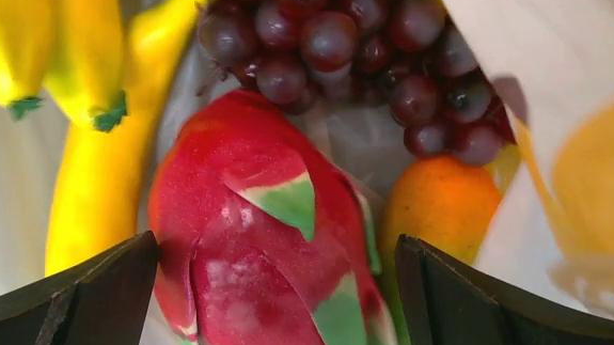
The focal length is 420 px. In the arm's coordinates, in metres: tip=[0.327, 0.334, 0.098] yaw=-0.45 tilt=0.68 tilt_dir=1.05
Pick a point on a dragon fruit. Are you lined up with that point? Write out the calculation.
Dragon fruit: at (266, 291)
Spot straight below the gripper: (277, 247)
Error right in the image ≈ -0.005 m
Error up in the image ≈ -0.013 m
Image right, in the arm's axes = (cos(yaw), sin(yaw)) = (cos(-0.45), sin(-0.45)) = (0.900, -0.435)
Image up, in the arm's axes = (-sin(yaw), cos(yaw)) = (0.435, 0.900)
Move = error right × image right + error up × image up = -0.005 × (0.900, -0.435) + (-0.013) × (0.435, 0.900) = (-0.010, -0.010) m
Goal = tip + move = (0.327, 0.334) + (-0.010, -0.010) = (0.317, 0.324) m
Distance to move = √((-0.010)² + (-0.010)²) = 0.014 m
Lined up (within 0.02 m)? 0.014 < 0.02, so yes
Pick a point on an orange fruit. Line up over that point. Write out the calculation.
Orange fruit: at (444, 200)
Spot straight below the gripper: (277, 247)
Error right in the image ≈ 0.077 m
Error up in the image ≈ 0.008 m
Image right, in the arm's axes = (cos(yaw), sin(yaw)) = (cos(-0.45), sin(-0.45)) = (0.900, -0.435)
Image up, in the arm's axes = (-sin(yaw), cos(yaw)) = (0.435, 0.900)
Move = error right × image right + error up × image up = 0.077 × (0.900, -0.435) + 0.008 × (0.435, 0.900) = (0.073, -0.026) m
Goal = tip + move = (0.327, 0.334) + (0.073, -0.026) = (0.400, 0.308) m
Distance to move = √(0.073² + (-0.026)²) = 0.077 m
Already lined up (within 0.02 m)? 0.077 ≥ 0.02, so no
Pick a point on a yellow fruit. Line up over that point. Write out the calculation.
Yellow fruit: at (95, 205)
Spot straight below the gripper: (277, 247)
Error right in the image ≈ -0.079 m
Error up in the image ≈ 0.007 m
Image right, in the arm's axes = (cos(yaw), sin(yaw)) = (cos(-0.45), sin(-0.45)) = (0.900, -0.435)
Image up, in the arm's axes = (-sin(yaw), cos(yaw)) = (0.435, 0.900)
Move = error right × image right + error up × image up = -0.079 × (0.900, -0.435) + 0.007 × (0.435, 0.900) = (-0.068, 0.041) m
Goal = tip + move = (0.327, 0.334) + (-0.068, 0.041) = (0.259, 0.375) m
Distance to move = √((-0.068)² + 0.041²) = 0.079 m
Already lined up (within 0.02 m)? 0.079 ≥ 0.02, so no
